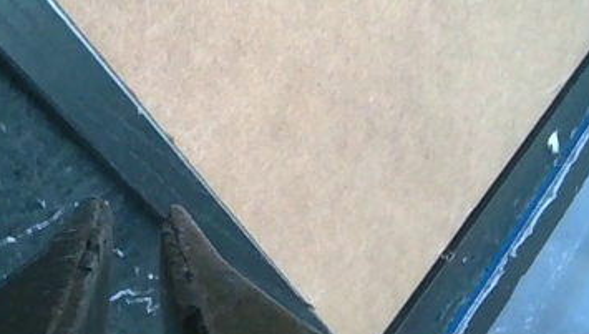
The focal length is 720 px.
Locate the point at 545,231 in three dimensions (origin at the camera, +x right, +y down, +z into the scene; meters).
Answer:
(0.156, 0.040, 0.502)

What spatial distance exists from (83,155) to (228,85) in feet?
0.147

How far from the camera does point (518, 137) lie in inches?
14.66

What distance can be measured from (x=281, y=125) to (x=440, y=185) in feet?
0.410

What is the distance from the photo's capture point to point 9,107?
0.161m

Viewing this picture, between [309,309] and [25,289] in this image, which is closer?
[25,289]

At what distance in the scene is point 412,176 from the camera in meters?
0.309

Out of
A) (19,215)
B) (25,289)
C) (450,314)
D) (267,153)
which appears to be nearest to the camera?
(25,289)

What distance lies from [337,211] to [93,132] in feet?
0.410

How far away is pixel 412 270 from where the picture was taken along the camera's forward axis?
1.145 feet

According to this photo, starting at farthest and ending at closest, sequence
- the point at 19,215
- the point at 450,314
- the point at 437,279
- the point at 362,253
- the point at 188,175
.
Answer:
the point at 450,314 > the point at 437,279 > the point at 362,253 > the point at 188,175 > the point at 19,215

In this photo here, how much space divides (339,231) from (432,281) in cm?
10.0

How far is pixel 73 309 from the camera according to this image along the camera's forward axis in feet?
0.281

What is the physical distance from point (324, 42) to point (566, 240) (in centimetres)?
38.4

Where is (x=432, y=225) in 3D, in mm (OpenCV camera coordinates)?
(60, 26, 345)

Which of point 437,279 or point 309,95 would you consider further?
point 437,279

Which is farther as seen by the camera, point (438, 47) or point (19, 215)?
point (438, 47)

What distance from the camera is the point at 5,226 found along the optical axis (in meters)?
0.175

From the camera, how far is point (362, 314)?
32.9 centimetres

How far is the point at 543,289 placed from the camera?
562mm

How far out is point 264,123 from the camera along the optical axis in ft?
0.723

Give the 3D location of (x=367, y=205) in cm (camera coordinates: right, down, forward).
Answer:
(2.7, 1.4, 29.0)

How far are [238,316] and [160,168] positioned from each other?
0.113 metres
